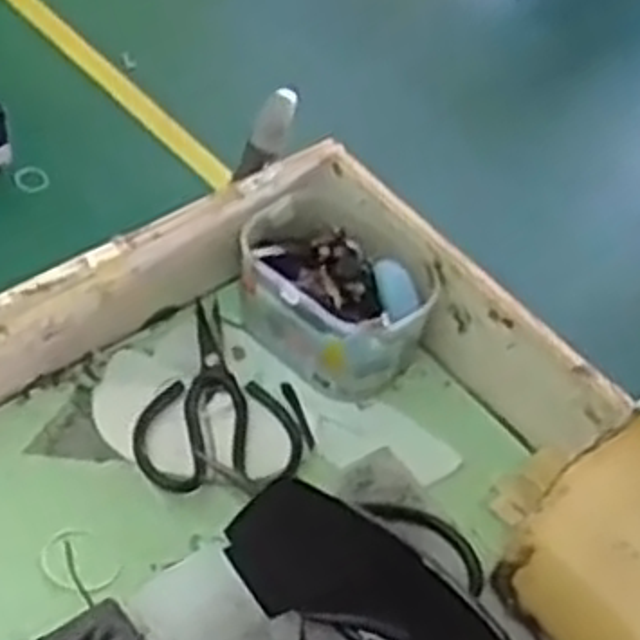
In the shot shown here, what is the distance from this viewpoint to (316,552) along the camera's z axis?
64.7 cm

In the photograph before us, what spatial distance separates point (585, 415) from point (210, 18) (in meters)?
2.076

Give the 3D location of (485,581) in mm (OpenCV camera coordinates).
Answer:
(97, 155, 677)

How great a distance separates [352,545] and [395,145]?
1.981 meters

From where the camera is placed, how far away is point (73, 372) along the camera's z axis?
775 mm

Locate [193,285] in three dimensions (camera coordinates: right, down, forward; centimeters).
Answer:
(-8.9, -2.3, 81.0)

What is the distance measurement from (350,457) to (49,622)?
0.235 m

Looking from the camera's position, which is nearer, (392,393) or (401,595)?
(401,595)

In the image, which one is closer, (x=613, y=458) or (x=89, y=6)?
(x=613, y=458)

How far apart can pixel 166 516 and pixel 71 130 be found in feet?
5.726

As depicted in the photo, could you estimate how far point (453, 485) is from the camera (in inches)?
30.21

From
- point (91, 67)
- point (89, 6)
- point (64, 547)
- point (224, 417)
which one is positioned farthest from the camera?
point (89, 6)

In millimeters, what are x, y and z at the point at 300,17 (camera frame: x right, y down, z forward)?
(-51, -640, 2580)

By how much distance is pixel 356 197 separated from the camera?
2.632 ft

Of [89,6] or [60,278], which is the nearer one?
[60,278]

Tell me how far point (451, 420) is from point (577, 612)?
0.183 meters

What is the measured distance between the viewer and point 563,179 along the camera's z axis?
226.9cm

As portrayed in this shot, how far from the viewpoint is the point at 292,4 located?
101.37 inches

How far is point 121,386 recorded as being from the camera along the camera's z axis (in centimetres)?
76.5

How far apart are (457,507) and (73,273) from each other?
0.292m

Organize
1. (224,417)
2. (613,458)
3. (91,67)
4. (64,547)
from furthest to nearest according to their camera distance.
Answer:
(91,67) → (224,417) → (64,547) → (613,458)

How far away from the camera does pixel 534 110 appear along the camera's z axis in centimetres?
226.0

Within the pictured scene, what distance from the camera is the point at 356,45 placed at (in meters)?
2.525
